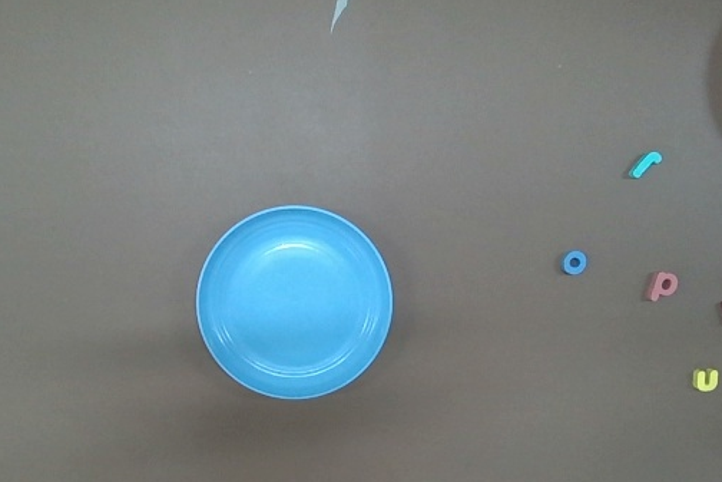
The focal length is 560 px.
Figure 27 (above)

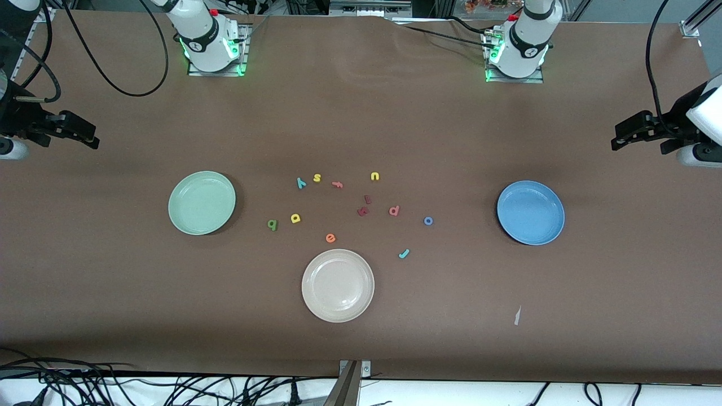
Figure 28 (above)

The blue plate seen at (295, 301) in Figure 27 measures 8 in across.
